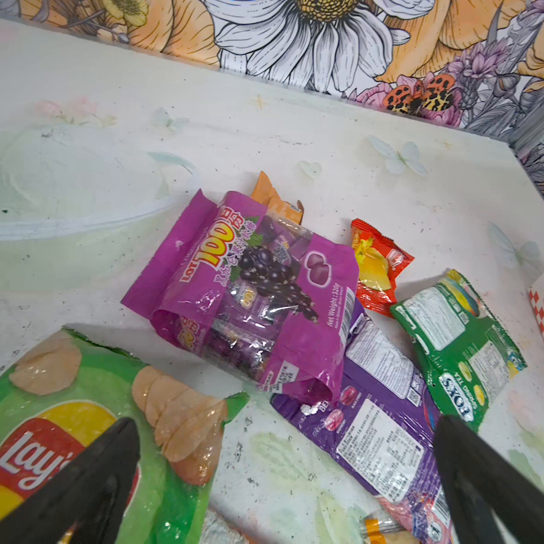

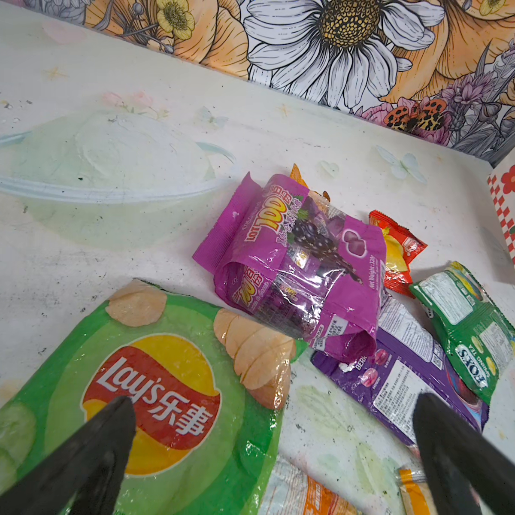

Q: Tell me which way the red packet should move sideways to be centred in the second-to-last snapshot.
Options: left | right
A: left
